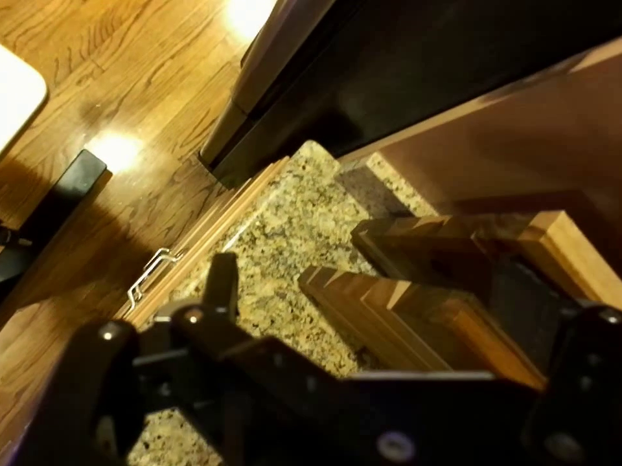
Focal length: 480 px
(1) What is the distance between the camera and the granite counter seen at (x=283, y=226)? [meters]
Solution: 0.582 meters.
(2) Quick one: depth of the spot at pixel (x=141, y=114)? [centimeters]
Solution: 147.0 centimeters.
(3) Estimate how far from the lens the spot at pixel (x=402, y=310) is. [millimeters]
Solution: 321 millimeters.
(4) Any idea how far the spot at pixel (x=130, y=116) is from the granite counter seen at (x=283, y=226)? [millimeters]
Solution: 1087 millimeters.
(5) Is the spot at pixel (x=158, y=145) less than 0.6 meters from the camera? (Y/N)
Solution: N.
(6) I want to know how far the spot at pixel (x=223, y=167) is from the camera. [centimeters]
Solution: 133.1 centimeters.
